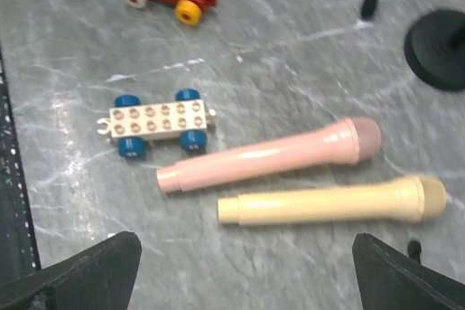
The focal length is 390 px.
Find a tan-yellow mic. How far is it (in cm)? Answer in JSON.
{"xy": [406, 200], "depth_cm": 39.3}
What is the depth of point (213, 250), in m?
0.404
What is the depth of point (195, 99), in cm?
41.4
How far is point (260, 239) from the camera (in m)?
0.412
